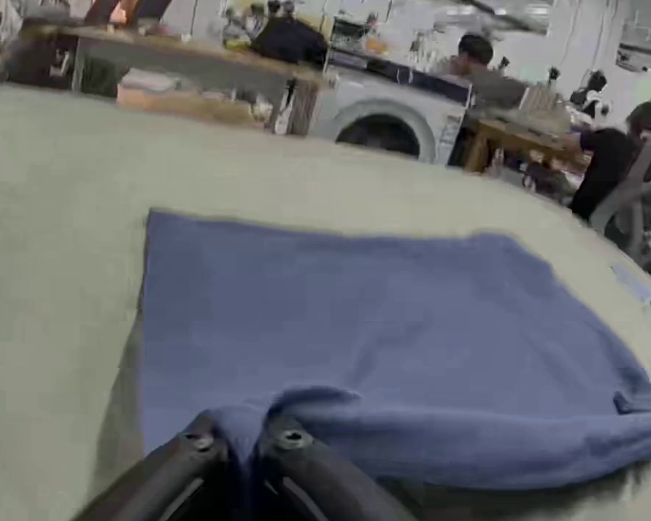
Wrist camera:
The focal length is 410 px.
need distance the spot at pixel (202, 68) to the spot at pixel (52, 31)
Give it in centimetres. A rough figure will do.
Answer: 52 cm
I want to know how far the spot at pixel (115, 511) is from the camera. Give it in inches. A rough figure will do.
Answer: 2 in
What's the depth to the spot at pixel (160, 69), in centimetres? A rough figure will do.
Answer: 110 cm
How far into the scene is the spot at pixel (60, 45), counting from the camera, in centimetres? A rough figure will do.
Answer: 98 cm
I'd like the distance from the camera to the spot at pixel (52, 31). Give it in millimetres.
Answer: 962 mm
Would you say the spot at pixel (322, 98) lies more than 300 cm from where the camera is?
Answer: No
